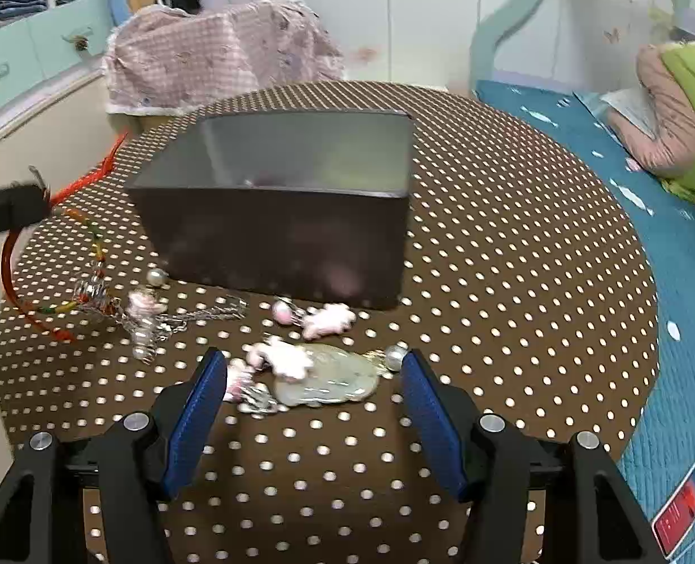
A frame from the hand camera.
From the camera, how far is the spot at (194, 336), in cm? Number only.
16.6

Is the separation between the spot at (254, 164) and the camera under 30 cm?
yes

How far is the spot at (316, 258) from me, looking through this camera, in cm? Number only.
15.7

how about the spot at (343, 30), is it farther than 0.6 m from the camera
yes

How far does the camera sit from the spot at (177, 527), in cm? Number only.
10.1

